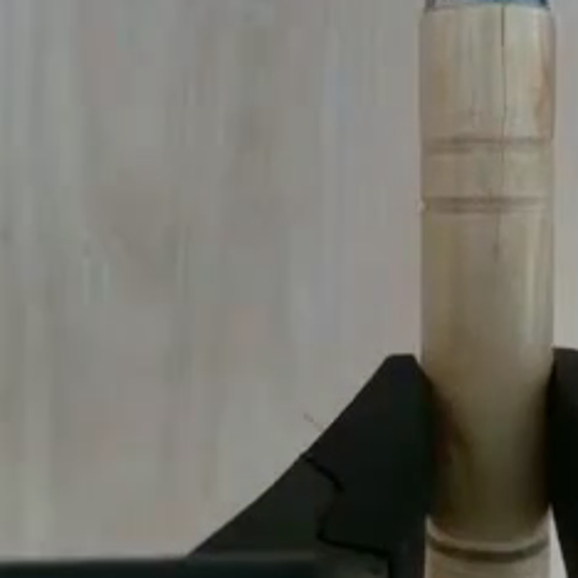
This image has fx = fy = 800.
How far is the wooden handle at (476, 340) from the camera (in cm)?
9.3
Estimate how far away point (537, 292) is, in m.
0.092
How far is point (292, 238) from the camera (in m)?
0.189
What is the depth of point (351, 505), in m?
0.066
